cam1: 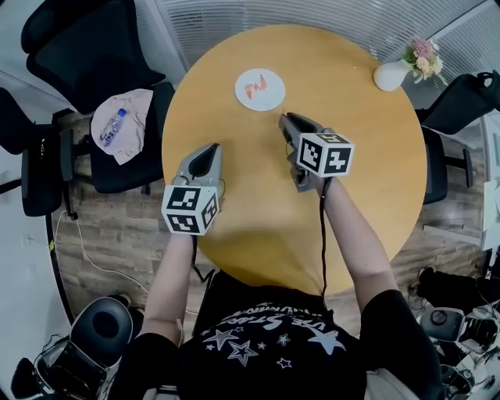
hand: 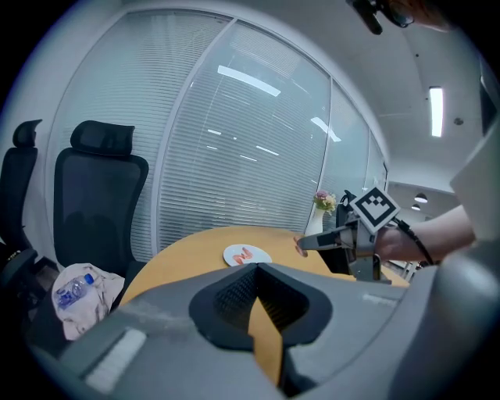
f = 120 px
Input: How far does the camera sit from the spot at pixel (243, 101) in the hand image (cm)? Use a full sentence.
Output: Looking through the camera, the spot at pixel (243, 101) in the hand image is about 57.3 centimeters away.
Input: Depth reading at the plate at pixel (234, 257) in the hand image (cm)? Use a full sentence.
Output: The plate at pixel (234, 257) in the hand image sits 33.1 centimeters from the camera.
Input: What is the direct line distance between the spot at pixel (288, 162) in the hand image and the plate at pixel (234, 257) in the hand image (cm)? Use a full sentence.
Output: The distance separating the spot at pixel (288, 162) in the hand image and the plate at pixel (234, 257) in the hand image is roughly 68.1 centimeters.
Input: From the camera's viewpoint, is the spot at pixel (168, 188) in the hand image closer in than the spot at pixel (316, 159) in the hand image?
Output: Yes.
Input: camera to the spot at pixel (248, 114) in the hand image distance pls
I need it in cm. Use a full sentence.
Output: The z-distance from the camera to the spot at pixel (248, 114) in the hand image is 60.3 centimeters.
